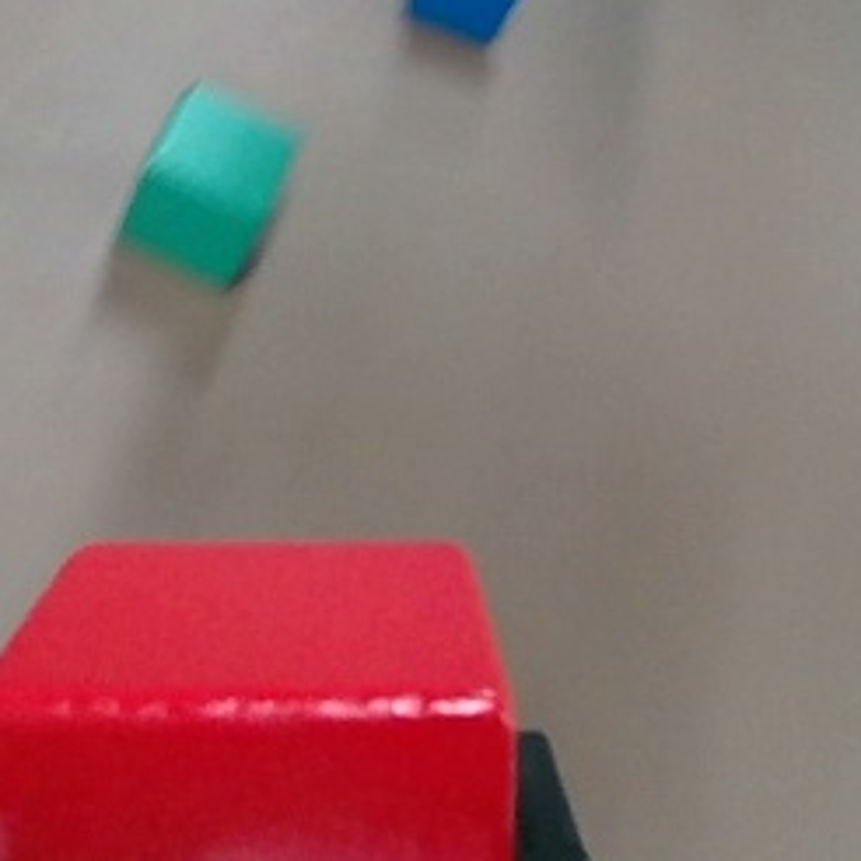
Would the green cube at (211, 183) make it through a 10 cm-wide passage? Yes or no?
Yes
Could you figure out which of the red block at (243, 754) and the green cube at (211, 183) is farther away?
The green cube
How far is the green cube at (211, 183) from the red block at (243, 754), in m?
0.398 m
